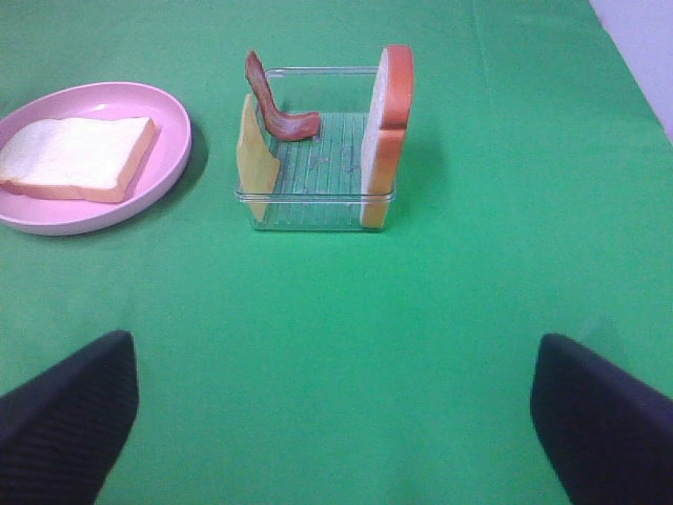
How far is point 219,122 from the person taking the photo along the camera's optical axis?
1.873ft

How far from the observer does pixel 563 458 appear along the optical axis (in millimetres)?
109

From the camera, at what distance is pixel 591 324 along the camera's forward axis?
1.274ft

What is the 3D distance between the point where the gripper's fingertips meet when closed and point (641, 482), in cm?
6.1

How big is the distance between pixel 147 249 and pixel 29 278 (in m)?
0.097

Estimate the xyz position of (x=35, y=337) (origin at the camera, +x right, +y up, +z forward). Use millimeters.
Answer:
(-232, -80, 410)

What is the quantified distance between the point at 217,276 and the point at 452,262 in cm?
19.5

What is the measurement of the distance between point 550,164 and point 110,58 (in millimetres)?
535

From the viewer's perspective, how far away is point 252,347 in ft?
1.287

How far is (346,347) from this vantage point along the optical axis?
388mm

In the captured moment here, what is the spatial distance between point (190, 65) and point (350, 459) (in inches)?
19.75

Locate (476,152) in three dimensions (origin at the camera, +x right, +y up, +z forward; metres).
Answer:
(0.138, 0.080, 0.517)

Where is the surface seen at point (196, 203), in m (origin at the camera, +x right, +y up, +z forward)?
(-0.131, 0.028, 0.494)

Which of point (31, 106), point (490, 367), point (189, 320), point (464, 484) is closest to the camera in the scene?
point (464, 484)

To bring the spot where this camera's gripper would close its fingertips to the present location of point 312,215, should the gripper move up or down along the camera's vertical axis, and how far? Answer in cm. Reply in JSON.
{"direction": "up", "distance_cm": 4.7}

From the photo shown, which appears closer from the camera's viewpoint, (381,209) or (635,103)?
(381,209)

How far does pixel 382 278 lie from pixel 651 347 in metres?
0.197

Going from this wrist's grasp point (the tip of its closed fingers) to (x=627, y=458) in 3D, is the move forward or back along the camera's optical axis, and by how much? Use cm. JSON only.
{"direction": "back", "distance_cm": 3.2}

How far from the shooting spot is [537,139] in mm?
523

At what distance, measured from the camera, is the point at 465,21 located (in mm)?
674

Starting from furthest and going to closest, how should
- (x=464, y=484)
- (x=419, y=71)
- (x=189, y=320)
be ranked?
(x=419, y=71) → (x=189, y=320) → (x=464, y=484)

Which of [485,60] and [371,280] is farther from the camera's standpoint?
[485,60]

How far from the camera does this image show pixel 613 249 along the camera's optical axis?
16.97 inches

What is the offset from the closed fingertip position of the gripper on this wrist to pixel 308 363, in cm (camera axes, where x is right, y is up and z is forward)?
(-2.0, -6.3, 26.1)

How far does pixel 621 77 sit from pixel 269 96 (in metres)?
0.384

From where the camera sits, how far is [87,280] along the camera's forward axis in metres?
0.442

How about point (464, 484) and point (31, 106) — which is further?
point (31, 106)
